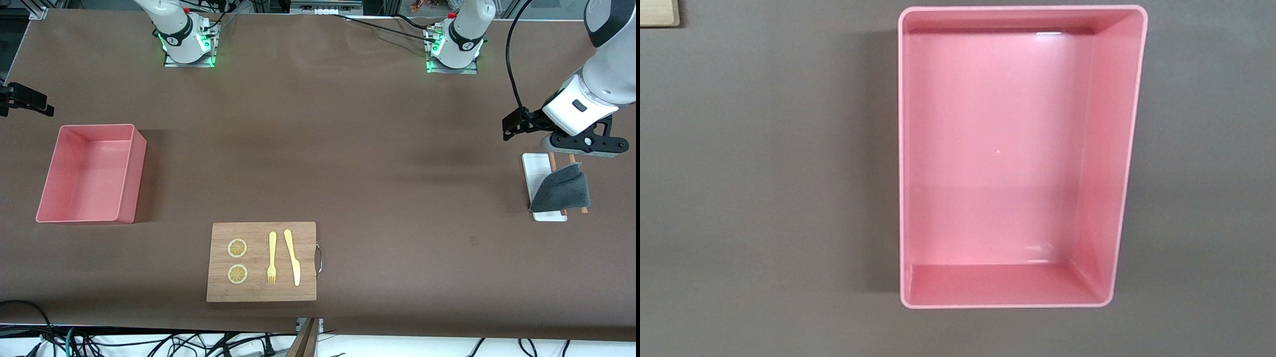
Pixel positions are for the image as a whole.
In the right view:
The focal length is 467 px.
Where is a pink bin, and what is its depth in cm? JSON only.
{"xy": [1016, 286], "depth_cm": 56.1}
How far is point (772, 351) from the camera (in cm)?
65.9
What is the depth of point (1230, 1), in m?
0.526
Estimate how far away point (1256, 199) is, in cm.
58.8
